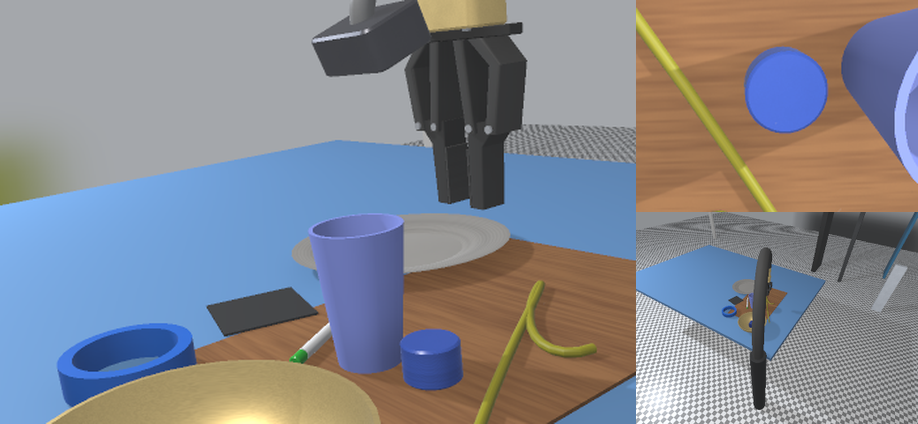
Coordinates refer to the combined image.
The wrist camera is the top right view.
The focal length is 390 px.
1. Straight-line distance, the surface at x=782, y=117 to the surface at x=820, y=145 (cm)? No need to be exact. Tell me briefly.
The surface at x=782, y=117 and the surface at x=820, y=145 are 4 cm apart.
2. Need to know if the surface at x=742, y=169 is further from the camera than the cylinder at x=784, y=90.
Yep
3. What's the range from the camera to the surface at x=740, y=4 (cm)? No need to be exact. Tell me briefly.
The range from the camera to the surface at x=740, y=4 is 20 cm.
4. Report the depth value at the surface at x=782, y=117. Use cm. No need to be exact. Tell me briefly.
The surface at x=782, y=117 lies at roughly 19 cm from the camera.
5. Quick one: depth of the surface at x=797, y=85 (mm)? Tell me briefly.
From the viewpoint of this photo, the surface at x=797, y=85 is 184 mm away.
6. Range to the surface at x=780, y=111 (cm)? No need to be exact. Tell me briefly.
From the lens, the surface at x=780, y=111 is about 19 cm away.
